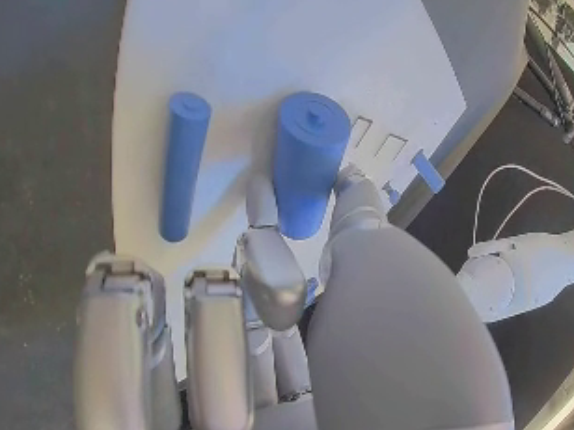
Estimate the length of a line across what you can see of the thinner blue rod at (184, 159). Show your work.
Real span ≈ 4.8 cm
Edge pixels: (178, 241), (190, 94)
Span in the image = √((190 − 178)² + (241 − 94)²) = 147 px
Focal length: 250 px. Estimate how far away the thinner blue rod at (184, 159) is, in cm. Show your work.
Depth = focal length × real span / span in the image = 250 × 4.8 / 147 = 8.2 cm
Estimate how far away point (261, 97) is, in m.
0.097
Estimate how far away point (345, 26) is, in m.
0.098
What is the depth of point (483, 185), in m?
0.681
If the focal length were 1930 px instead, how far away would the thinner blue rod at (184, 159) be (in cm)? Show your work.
Depth = focal length × real span / span in the image = 1930 × 4.8 / 147 = 63.0 cm
